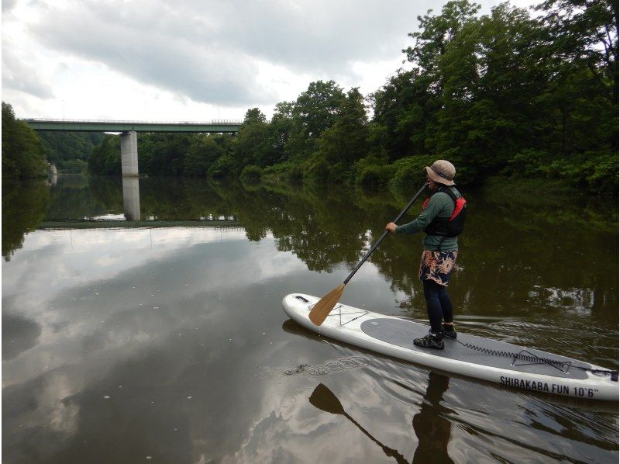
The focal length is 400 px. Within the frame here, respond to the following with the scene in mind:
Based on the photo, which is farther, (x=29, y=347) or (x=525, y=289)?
(x=525, y=289)

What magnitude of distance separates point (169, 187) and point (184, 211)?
25.0 meters

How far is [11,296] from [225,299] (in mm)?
3334

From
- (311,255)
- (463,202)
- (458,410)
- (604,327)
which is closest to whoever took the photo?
(458,410)

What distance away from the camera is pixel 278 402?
138 inches

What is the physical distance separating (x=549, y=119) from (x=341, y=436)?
27.8m

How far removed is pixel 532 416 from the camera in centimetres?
331

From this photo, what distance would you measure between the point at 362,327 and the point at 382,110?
39.7 meters

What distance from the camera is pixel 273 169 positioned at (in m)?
61.4

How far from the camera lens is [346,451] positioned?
293 cm

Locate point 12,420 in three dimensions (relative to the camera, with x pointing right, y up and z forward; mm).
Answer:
(-2387, -1516, 3244)

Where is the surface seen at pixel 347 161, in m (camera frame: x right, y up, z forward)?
(4.05, 7.65, 43.56)

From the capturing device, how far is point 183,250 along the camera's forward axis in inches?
380

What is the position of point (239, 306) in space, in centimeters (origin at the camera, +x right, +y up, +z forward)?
(-102, -109, 587)

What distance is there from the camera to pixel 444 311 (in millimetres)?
4355

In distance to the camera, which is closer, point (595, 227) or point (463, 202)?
point (463, 202)

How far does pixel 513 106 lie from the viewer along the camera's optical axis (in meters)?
25.5

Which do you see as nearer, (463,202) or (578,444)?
(578,444)

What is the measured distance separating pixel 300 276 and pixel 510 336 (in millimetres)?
3768

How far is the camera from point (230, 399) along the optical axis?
139 inches

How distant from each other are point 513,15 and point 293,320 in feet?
94.3

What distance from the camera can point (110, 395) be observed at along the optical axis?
11.8 feet

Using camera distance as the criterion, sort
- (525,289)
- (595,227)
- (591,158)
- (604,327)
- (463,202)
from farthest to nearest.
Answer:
(591,158) → (595,227) → (525,289) → (604,327) → (463,202)
